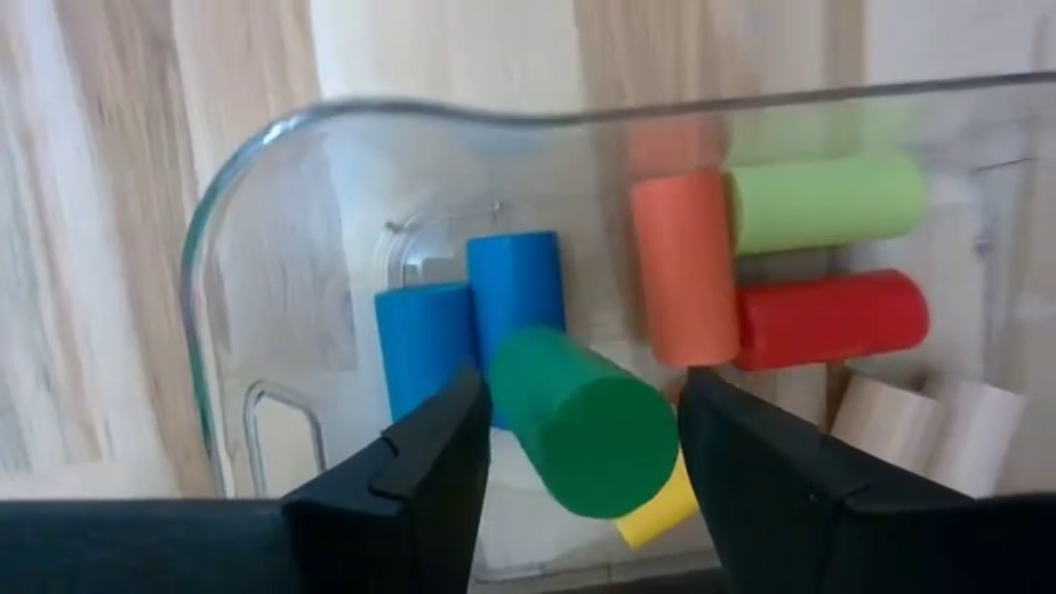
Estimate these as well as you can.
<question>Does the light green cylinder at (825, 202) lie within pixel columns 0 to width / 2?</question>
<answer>no</answer>
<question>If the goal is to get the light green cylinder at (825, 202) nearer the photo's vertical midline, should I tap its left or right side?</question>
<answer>right</answer>
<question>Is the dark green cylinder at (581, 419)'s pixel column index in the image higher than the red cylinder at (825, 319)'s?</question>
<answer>no</answer>
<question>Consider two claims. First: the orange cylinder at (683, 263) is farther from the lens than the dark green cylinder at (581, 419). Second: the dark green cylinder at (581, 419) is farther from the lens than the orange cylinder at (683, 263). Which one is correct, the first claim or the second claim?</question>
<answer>the first claim</answer>
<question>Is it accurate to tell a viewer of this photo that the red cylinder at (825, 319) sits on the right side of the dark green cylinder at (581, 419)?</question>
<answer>yes</answer>
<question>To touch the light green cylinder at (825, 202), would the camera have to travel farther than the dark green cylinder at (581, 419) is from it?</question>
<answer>yes</answer>
